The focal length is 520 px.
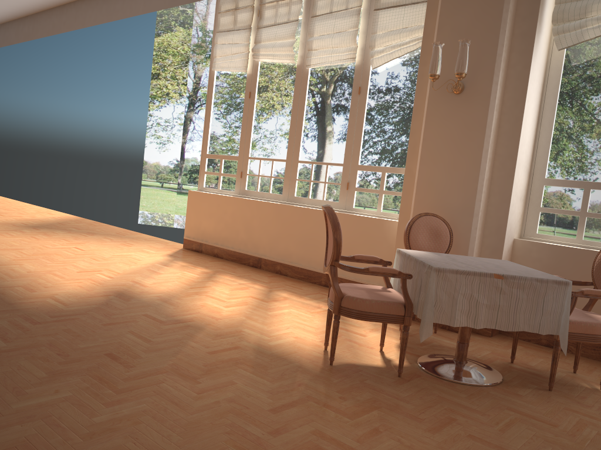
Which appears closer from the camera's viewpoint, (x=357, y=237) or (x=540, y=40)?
(x=540, y=40)

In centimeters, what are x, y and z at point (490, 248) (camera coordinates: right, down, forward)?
(151, 13, 415)

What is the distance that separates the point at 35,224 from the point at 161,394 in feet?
21.3

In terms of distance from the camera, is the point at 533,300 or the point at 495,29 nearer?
the point at 533,300

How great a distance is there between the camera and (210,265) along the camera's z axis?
5980 mm

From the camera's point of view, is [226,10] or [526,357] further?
[226,10]

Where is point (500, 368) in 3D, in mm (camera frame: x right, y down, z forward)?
(1295, 890, 3362)

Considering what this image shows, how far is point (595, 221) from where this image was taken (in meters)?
3.99

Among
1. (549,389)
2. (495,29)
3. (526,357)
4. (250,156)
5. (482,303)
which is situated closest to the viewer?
(482,303)

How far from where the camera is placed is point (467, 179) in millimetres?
4128

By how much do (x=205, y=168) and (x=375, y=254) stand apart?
9.90 feet

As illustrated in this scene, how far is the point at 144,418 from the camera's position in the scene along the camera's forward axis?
7.02 ft

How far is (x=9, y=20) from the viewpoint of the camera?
38.6ft

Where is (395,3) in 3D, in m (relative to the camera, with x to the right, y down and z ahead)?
(0.93, -2.23, 5.08)

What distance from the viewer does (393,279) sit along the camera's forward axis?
353 centimetres

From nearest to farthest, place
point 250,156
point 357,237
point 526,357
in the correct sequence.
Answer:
point 526,357, point 357,237, point 250,156

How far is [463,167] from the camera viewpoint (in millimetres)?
4151

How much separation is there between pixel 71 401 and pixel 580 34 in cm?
411

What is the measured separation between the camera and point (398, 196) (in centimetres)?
511

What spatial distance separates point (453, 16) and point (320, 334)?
276 centimetres

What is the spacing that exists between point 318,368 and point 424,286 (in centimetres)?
76

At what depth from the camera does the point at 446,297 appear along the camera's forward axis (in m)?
2.79

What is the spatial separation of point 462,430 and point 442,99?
279cm
